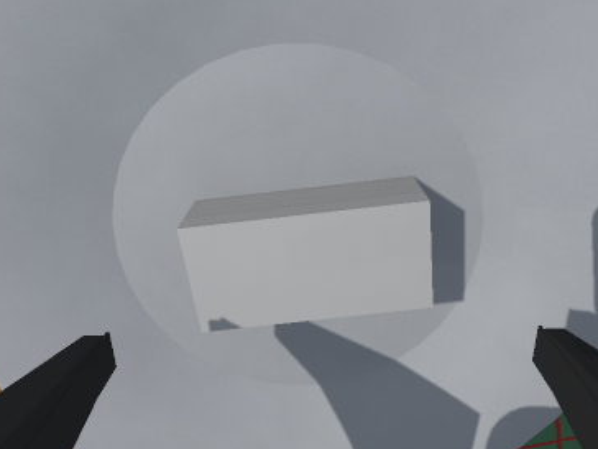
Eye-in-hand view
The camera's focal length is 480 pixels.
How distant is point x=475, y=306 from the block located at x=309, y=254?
roughly 6.8 centimeters

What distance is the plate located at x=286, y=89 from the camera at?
roughly 13.8 centimeters

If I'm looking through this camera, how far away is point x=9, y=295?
roughly 15.1 centimeters

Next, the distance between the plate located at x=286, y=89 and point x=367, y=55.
roughly 2.5 centimeters

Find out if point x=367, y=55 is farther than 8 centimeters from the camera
yes

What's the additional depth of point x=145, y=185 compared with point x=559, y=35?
roughly 3.2 centimeters

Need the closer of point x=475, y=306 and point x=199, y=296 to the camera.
point x=199, y=296

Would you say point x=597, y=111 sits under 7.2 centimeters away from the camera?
no

